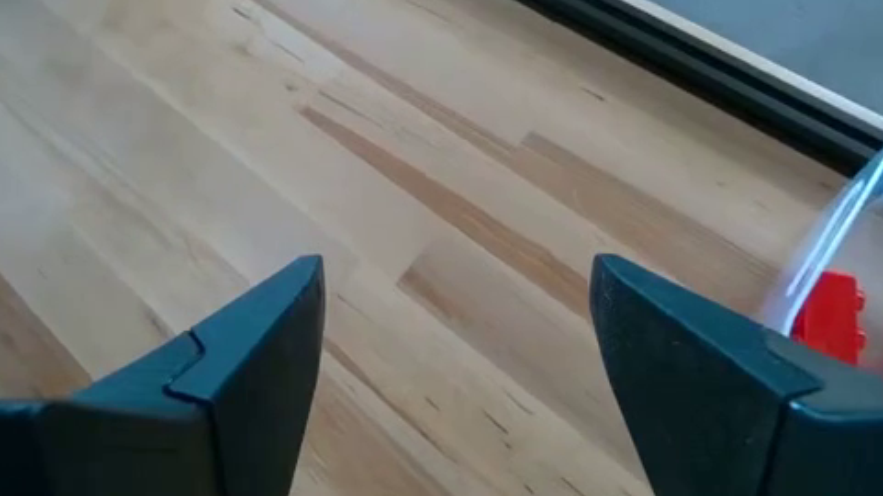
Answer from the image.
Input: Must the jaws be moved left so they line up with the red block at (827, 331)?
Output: no
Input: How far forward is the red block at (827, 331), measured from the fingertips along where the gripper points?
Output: The gripper's remaining advance to be level with the red block at (827, 331) is 10.9 centimeters.
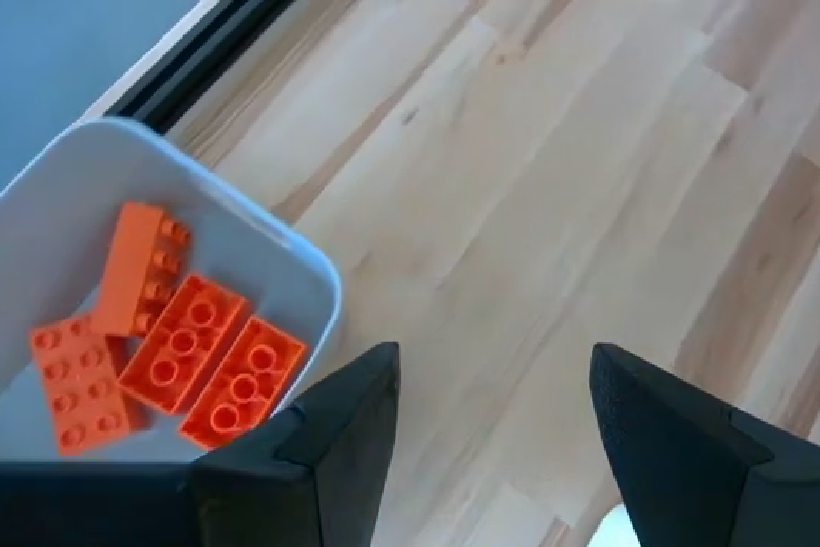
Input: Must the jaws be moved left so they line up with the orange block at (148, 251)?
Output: yes
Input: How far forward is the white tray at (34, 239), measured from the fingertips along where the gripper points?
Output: The gripper's remaining advance to be level with the white tray is 12.8 centimeters.
